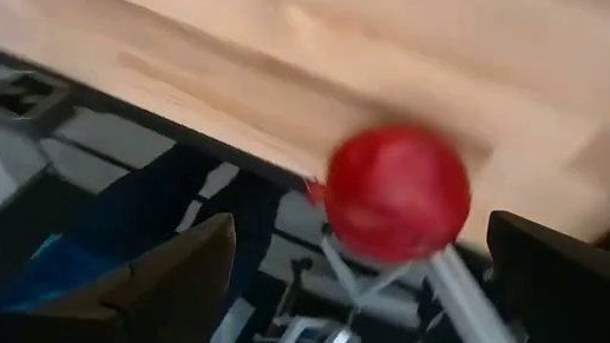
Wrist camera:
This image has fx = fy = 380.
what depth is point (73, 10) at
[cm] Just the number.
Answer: 27.6
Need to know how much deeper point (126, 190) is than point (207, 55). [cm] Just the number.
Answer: 43.4
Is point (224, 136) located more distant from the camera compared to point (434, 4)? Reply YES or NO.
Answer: YES
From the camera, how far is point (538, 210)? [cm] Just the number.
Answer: 23.9
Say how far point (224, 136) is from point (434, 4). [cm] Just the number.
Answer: 18.9
